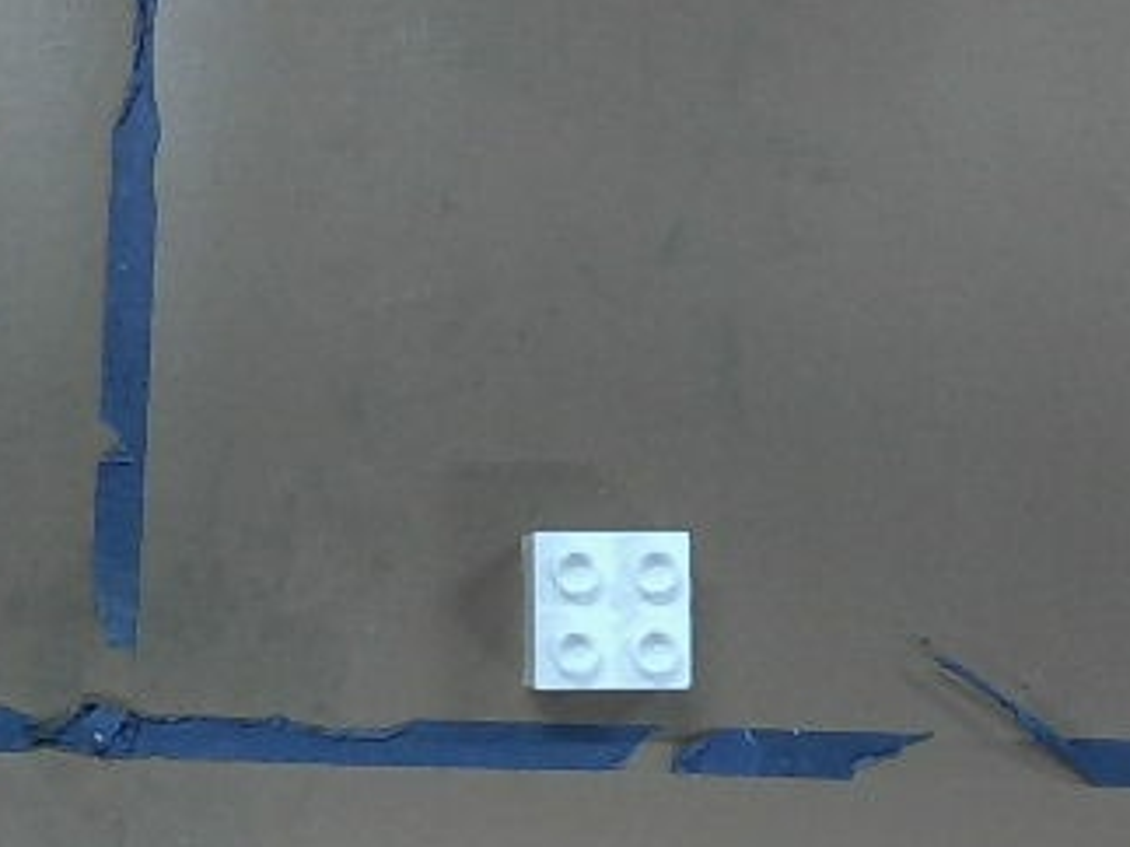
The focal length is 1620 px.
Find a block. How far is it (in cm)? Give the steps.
Position in the image: (606, 593)
Edge pixels: (526, 612), (690, 612)
Size in the image = 690 − 526 = 164 px
True size ≈ 3.3 cm
Distance from the camera = focal length × true size ÷ size in the image = 1620 × 3.3 ÷ 164 = 32.6 cm
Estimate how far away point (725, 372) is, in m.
0.346
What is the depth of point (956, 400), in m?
0.349
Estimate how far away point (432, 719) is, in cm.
34.1
